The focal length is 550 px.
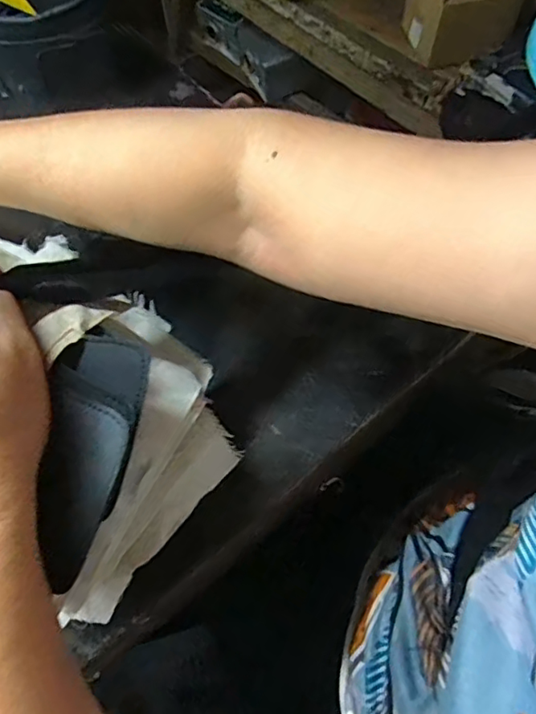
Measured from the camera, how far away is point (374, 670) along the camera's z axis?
0.377 meters

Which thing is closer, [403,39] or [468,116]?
[468,116]

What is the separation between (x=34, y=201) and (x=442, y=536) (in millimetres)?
345

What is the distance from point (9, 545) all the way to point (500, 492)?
1.044ft

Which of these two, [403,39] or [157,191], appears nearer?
[157,191]

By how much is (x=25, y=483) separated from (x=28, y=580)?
3.6cm

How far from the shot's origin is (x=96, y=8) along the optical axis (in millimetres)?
447

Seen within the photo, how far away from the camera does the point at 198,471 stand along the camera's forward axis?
1.033 feet

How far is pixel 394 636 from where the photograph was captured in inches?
14.41

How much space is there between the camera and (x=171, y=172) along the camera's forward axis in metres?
0.260

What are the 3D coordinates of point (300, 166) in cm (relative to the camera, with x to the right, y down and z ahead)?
(1.4, -8.5, 24.1)

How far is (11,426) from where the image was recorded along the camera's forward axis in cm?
21.4

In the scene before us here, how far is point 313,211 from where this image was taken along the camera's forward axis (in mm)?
236

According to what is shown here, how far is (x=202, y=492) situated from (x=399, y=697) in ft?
0.575

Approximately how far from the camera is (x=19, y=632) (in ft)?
0.643

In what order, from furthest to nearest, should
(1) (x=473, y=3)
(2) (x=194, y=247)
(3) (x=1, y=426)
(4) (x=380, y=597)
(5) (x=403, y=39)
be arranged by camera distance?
1. (5) (x=403, y=39)
2. (1) (x=473, y=3)
3. (4) (x=380, y=597)
4. (2) (x=194, y=247)
5. (3) (x=1, y=426)

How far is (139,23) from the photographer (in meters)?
1.462

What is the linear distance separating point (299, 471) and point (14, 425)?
179 mm

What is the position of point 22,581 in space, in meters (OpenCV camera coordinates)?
(-0.092, 0.084, 0.205)

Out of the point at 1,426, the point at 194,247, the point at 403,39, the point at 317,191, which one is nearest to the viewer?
the point at 1,426

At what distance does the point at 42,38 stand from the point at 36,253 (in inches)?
8.84

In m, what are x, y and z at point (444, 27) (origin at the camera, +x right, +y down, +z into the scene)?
(0.284, -0.534, 0.881)

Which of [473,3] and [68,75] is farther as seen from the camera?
[473,3]
